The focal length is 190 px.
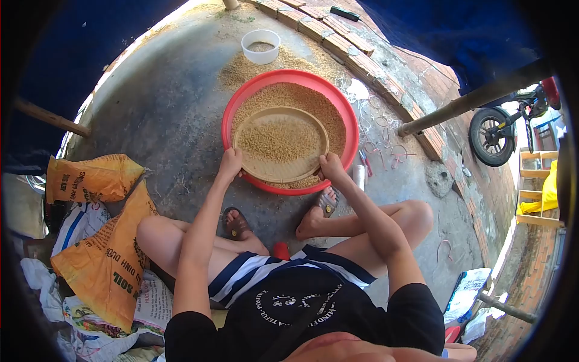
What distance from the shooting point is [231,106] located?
580 millimetres

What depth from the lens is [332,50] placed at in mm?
763

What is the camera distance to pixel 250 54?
0.715 metres

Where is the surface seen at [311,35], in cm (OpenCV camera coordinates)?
(12.6, -77.9, 76.6)

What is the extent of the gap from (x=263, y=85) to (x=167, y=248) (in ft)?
2.059

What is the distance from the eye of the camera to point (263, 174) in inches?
18.87

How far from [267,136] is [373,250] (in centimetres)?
41.9

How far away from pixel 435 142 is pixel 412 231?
25.19 inches

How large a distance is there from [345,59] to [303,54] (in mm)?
215

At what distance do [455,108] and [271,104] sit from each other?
677 mm

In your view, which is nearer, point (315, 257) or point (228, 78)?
point (315, 257)

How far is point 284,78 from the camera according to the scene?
2.131 ft

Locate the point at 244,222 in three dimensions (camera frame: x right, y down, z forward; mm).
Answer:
(-153, 151, 639)

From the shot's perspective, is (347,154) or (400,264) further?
(347,154)

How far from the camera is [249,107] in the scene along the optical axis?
24.95 inches

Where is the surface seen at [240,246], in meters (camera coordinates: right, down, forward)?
(-0.145, 0.205, 0.532)

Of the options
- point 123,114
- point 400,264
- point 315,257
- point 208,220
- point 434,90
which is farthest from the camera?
point 434,90

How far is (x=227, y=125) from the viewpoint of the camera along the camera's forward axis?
580mm

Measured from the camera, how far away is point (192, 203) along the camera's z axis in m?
0.652

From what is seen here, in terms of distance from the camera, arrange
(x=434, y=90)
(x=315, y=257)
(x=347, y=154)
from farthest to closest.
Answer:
(x=434, y=90) > (x=347, y=154) > (x=315, y=257)

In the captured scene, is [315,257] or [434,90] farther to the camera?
[434,90]

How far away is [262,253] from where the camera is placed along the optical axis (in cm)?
59.5

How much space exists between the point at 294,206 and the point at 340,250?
0.283 m
